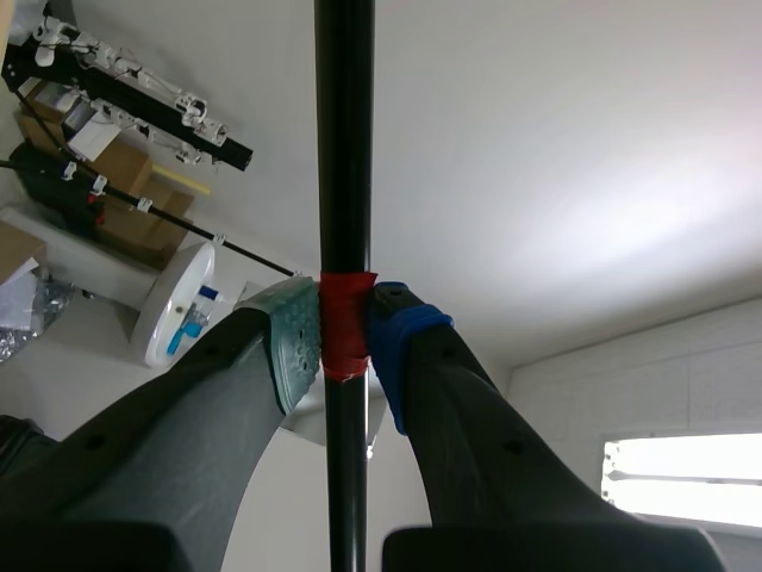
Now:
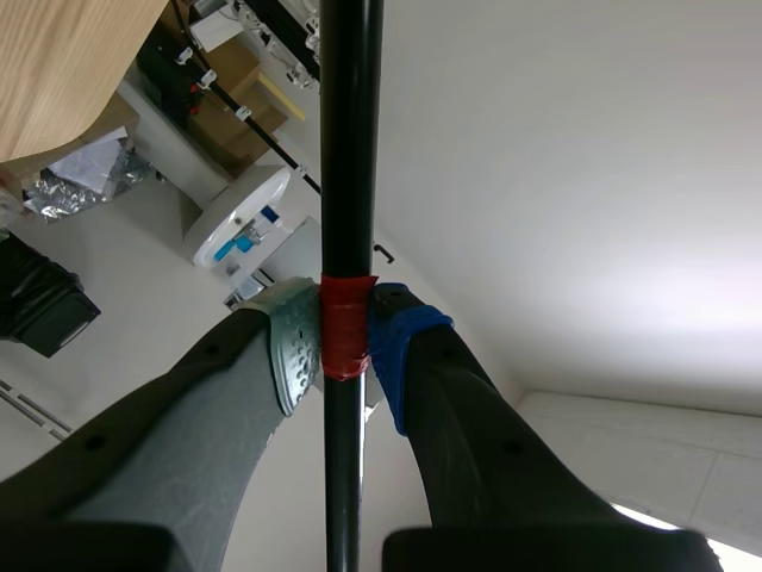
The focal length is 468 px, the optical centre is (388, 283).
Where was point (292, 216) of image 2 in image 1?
[230, 287]
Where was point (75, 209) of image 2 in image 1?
[8, 353]
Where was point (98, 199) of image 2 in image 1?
[29, 336]
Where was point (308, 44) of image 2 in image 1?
[185, 122]
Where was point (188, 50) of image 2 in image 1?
[71, 164]
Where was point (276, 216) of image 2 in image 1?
[215, 292]
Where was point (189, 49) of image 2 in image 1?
[72, 163]
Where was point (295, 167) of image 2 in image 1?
[212, 238]
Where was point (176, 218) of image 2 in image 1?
[117, 328]
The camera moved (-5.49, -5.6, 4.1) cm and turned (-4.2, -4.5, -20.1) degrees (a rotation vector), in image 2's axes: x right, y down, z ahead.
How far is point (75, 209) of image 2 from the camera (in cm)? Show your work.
Same point in image 1: (8, 353)
Lens distortion: too large to triangulate
Depth by eye ~ 175.8 cm
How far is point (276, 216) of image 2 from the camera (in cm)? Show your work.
Same point in image 1: (215, 292)
Lens distortion: small
Without the rotation = (215, 292) rotated by (4.2, 4.5, 20.1) degrees = (267, 206)
Shift in y = 206 - 216 = -10 px
Pixels from centre = 206 - 283 = -77 px
Depth = (focal length * move down - pixels from centre * move ahead) / shift = (468 * (-5.6) - (-77) * 4.1) / (-10) = (-2620.8 - (-315.7)) / (-10) = -2305.1 / (-10) = 230.5 cm
